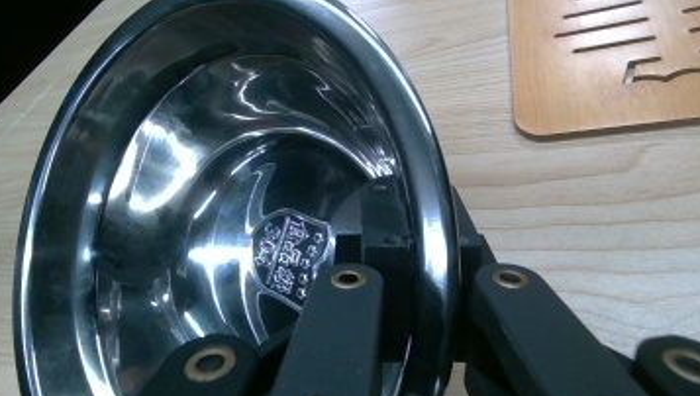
Depth of the surface at (91, 293) from the viewer?
[A] 0.09 m
[B] 0.16 m

[B] 0.16 m

Tell me by how much the surface at (2, 146) is farther from the camera than the surface at (34, 371).
[A] 0.59 m
[B] 1.25 m
[C] 0.28 m

[C] 0.28 m

Tell me: the surface at (210, 144) or the surface at (418, 359), which is nearer the camera?
[A] the surface at (210, 144)
[B] the surface at (418, 359)

[B] the surface at (418, 359)

Give an estimate of the distance between the surface at (34, 371) and the surface at (432, 106).
[A] 0.19 m
[B] 0.40 m
[C] 0.82 m
[D] 0.09 m

[A] 0.19 m

Compute the depth of the surface at (432, 106) in camera coordinates.
[A] 0.22 m
[B] 0.15 m
[C] 0.32 m
[D] 0.11 m

[A] 0.22 m

In this picture, how far from the camera is the surface at (697, 318)?
[A] 0.12 m
[B] 0.27 m

[A] 0.12 m

